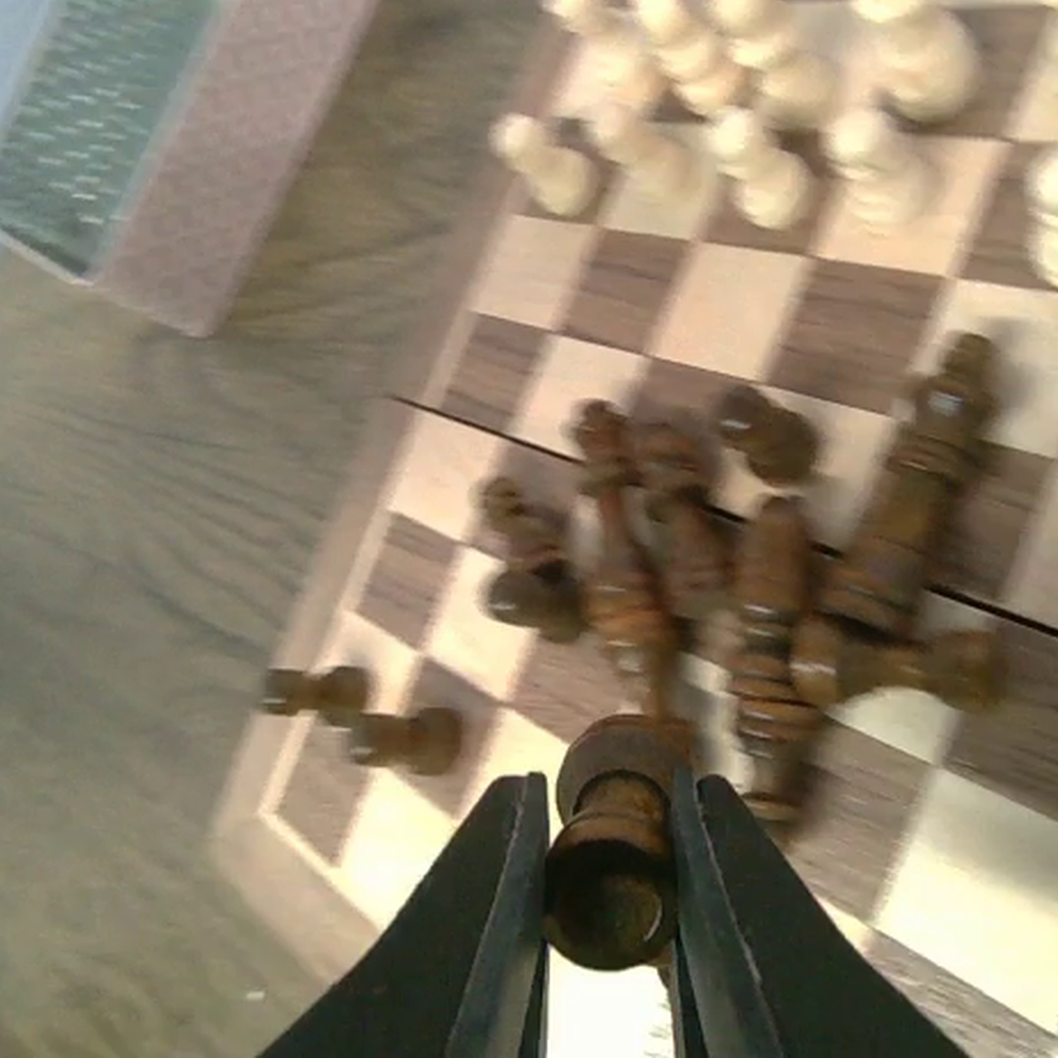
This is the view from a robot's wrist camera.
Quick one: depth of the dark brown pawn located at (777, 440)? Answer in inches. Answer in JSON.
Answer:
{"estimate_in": 6.6}
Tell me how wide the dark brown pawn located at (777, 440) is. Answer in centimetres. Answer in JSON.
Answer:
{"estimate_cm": 1.3}
